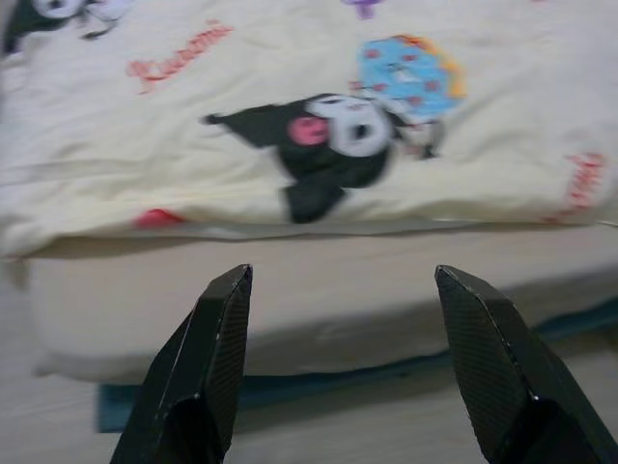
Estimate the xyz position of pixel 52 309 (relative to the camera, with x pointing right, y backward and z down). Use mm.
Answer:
(-262, -401, 80)

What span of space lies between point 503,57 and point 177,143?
1.336 feet

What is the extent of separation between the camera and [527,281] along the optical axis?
42.4 centimetres

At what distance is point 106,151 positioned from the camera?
0.429m

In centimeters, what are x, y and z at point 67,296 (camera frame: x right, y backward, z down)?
(-24.8, -40.3, 6.7)

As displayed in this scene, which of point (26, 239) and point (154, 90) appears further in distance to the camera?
point (154, 90)

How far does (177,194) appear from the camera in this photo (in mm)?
408

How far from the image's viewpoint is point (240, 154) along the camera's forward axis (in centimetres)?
42.4

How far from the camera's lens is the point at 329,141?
429 millimetres

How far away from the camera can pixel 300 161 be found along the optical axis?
0.421 m

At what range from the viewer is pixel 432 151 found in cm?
43.0

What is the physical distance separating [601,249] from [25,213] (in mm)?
618

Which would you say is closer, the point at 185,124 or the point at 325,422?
the point at 185,124

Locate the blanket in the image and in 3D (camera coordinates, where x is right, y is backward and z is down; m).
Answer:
(290, 97), at (-0.022, -0.456, -0.155)

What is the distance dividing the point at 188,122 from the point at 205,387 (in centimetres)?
41.8

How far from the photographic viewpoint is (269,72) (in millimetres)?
473

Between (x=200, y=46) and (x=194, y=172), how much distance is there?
0.599 feet
